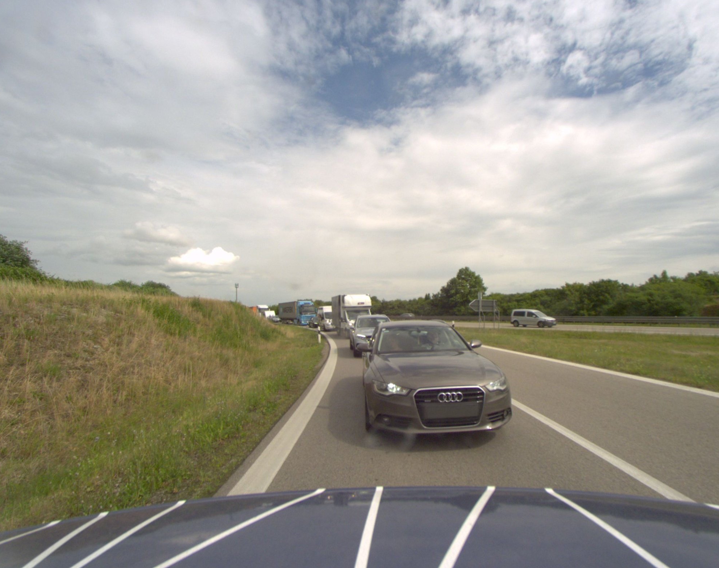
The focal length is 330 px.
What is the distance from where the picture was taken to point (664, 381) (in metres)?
6.65

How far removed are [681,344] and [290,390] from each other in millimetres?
21266

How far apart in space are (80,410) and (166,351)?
15.3ft

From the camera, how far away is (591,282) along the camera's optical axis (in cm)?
5299

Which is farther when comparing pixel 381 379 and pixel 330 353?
pixel 330 353

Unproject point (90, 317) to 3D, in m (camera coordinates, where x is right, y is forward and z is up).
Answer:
(-7.86, 10.18, -1.03)

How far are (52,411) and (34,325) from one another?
3.18 meters

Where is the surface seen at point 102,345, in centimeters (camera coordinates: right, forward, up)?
(-653, 877, -162)

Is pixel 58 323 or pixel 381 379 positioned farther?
pixel 58 323

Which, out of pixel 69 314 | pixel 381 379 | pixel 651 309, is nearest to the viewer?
pixel 381 379

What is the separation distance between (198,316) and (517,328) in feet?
89.6

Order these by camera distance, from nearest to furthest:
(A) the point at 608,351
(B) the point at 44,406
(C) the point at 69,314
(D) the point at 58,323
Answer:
(B) the point at 44,406 → (D) the point at 58,323 → (C) the point at 69,314 → (A) the point at 608,351

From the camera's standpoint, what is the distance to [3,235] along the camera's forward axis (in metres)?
56.7

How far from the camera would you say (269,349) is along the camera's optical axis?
1702 cm

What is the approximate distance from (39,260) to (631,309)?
93.3 metres

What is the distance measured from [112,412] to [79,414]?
2.16 ft

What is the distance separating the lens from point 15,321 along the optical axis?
25.6 ft

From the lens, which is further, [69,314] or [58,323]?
[69,314]

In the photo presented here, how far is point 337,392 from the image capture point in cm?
723

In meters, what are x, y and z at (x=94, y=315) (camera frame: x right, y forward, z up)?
(-7.86, 10.35, -1.00)

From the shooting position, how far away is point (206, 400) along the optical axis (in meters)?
8.47

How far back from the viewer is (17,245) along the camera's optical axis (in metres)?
55.9

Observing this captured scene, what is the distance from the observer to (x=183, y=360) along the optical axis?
408 inches
